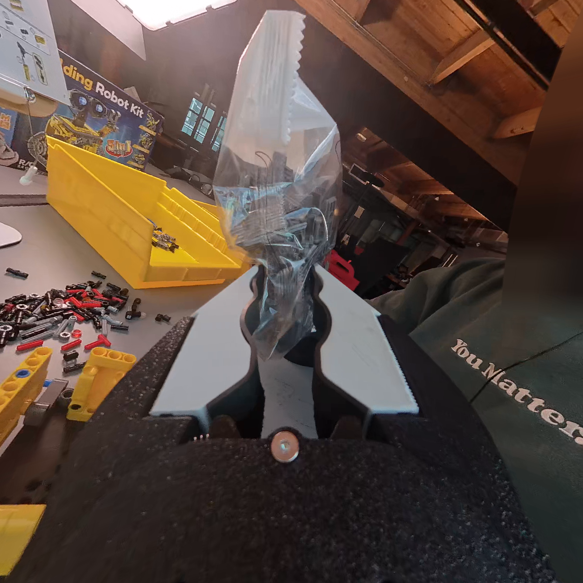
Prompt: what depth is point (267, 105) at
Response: 0.099 m

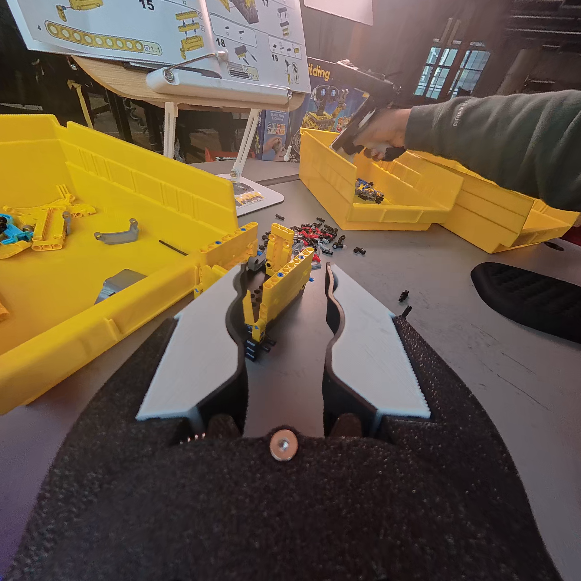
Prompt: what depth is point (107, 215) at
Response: 0.334 m

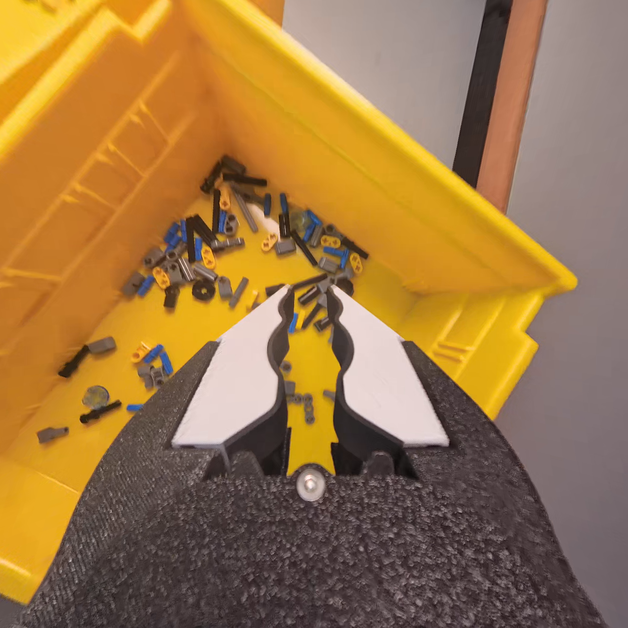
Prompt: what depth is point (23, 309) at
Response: 0.128 m

